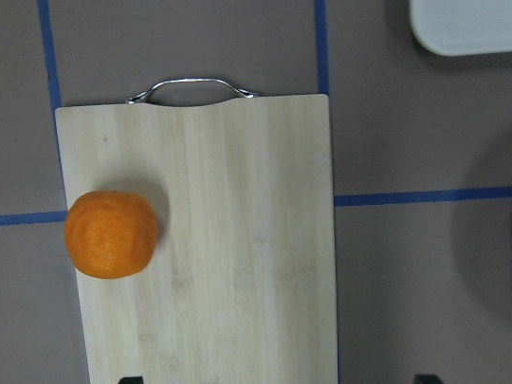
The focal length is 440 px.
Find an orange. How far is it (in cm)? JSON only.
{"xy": [110, 225], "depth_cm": 33.4}
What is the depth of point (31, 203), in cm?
41.7
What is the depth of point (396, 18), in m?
0.37
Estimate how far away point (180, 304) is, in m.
0.42
